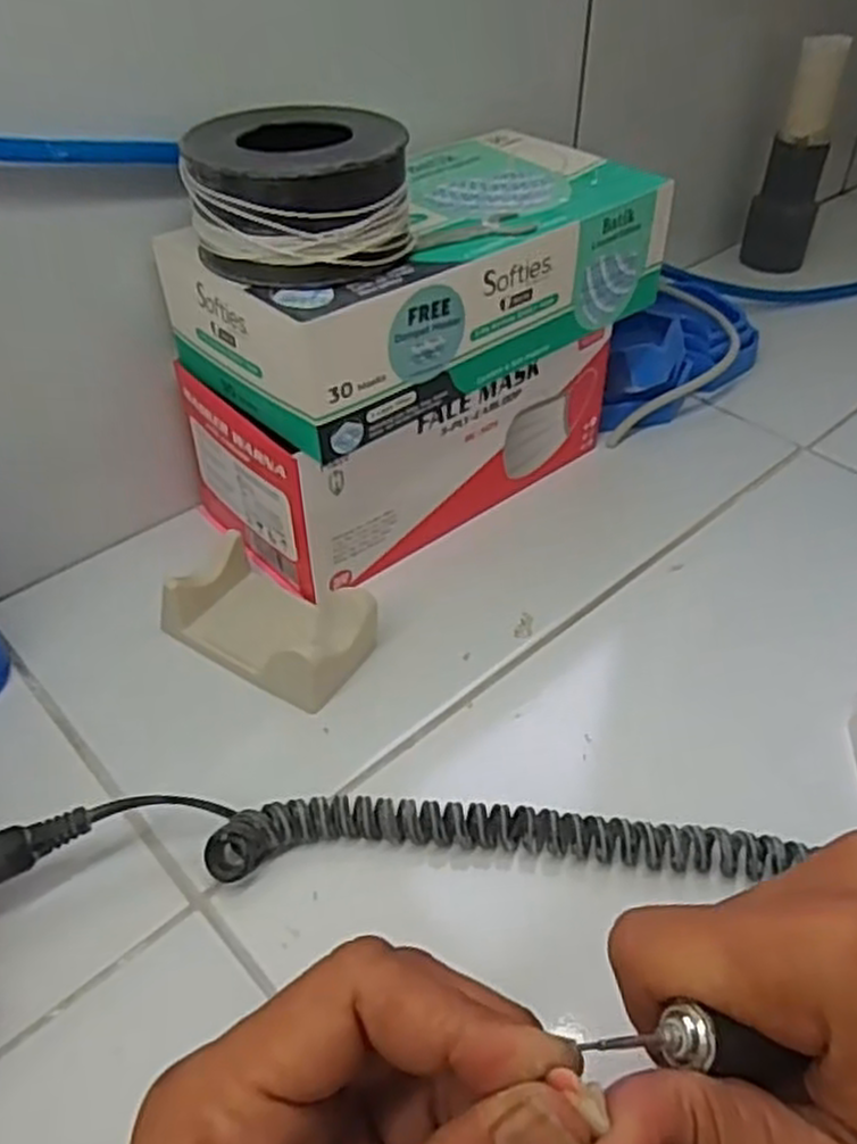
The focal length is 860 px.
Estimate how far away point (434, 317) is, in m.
0.366
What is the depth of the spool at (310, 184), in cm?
33.0
